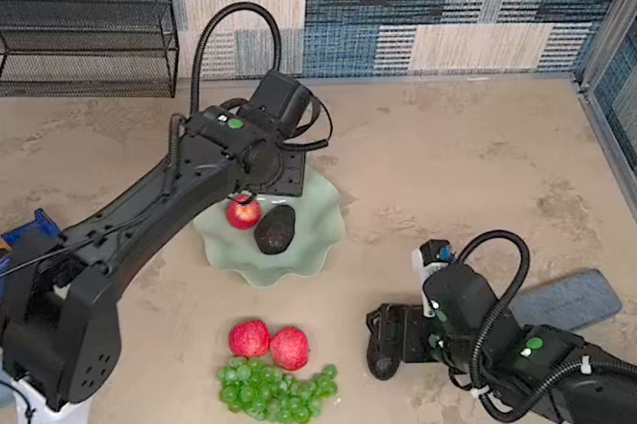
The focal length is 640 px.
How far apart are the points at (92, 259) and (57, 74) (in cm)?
82.0
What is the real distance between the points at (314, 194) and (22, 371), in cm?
56.4
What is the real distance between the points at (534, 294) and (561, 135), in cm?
35.5
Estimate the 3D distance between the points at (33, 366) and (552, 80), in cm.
111.0
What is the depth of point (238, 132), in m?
0.638
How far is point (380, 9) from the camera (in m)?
1.154
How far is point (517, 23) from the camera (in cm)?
118.8
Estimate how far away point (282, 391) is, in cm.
83.4
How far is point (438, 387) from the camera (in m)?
0.868
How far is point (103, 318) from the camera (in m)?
0.502
